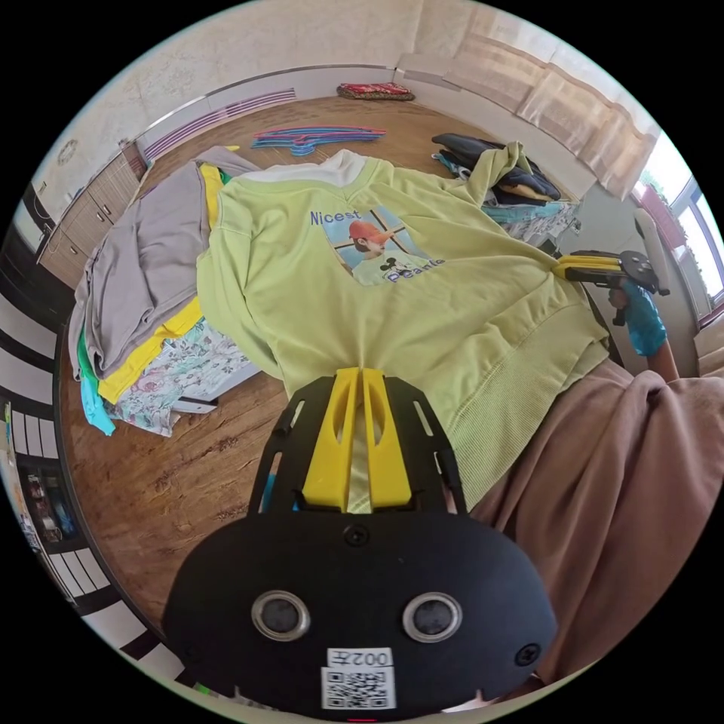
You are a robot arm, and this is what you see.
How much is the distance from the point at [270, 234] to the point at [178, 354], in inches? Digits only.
11.2
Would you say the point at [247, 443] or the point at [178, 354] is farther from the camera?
point at [247, 443]
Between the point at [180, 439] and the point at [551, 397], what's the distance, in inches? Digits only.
45.5
